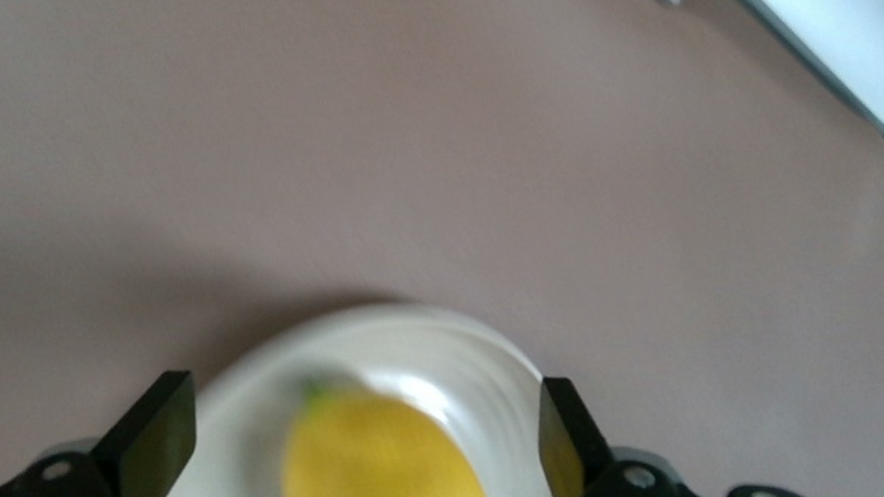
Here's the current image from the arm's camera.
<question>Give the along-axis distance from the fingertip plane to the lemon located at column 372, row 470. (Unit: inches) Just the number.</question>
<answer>1.0</answer>
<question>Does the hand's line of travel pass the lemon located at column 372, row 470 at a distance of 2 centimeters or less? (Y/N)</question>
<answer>N</answer>
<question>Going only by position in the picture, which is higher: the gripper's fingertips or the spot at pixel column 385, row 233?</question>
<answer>the spot at pixel column 385, row 233</answer>
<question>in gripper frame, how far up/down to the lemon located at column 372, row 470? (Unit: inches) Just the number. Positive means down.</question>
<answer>1.4</answer>
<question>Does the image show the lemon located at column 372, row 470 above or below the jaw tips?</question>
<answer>below</answer>
